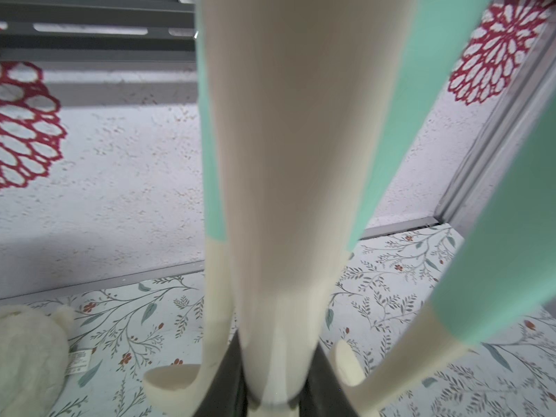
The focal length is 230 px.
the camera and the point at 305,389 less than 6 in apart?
yep
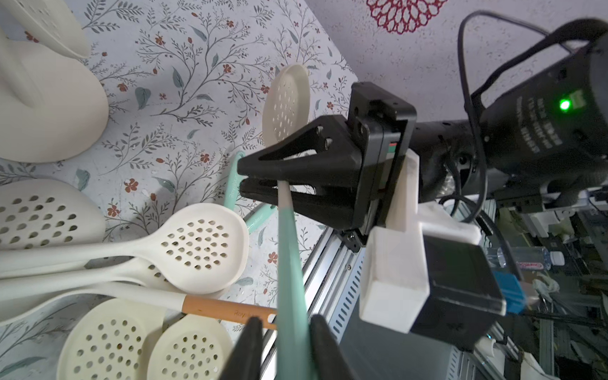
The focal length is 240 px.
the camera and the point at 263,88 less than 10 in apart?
nope
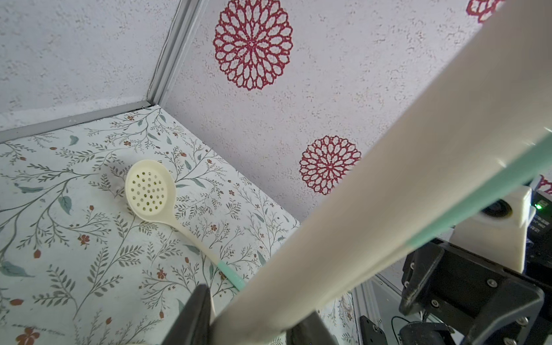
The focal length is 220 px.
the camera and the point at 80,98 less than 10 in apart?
nope
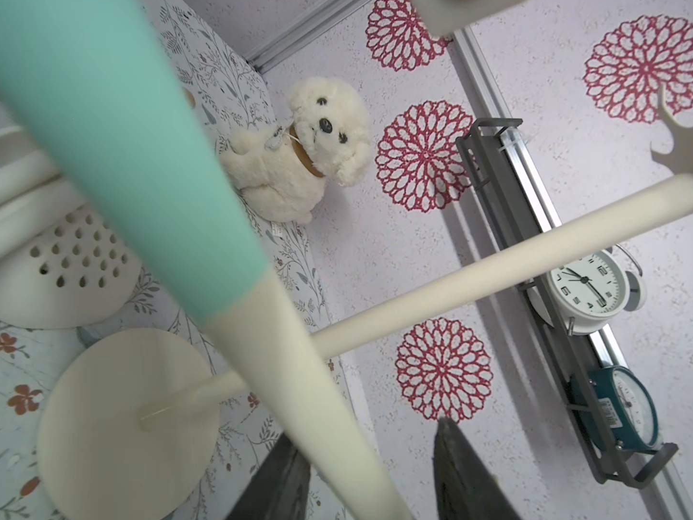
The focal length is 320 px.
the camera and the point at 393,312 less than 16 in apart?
yep
